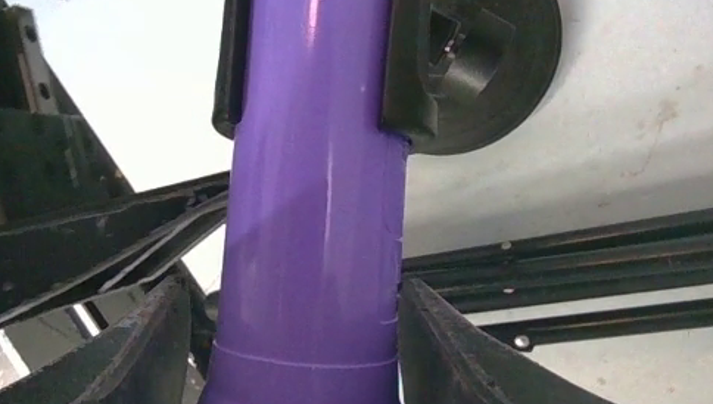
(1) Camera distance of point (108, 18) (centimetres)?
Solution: 38.0cm.
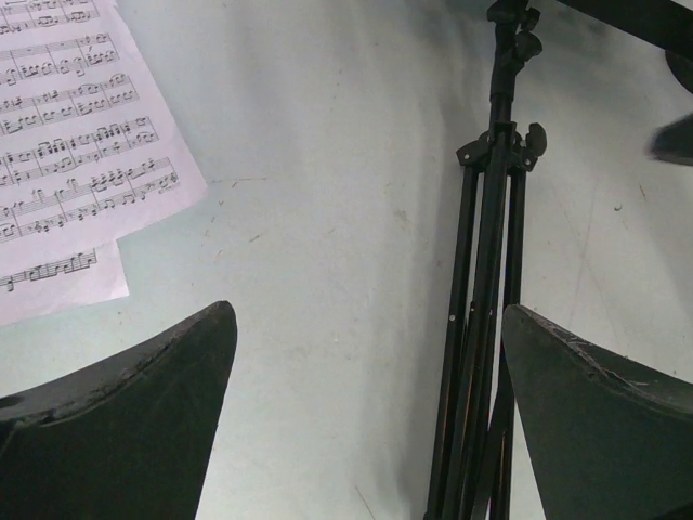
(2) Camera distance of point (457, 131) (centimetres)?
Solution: 44.2cm.
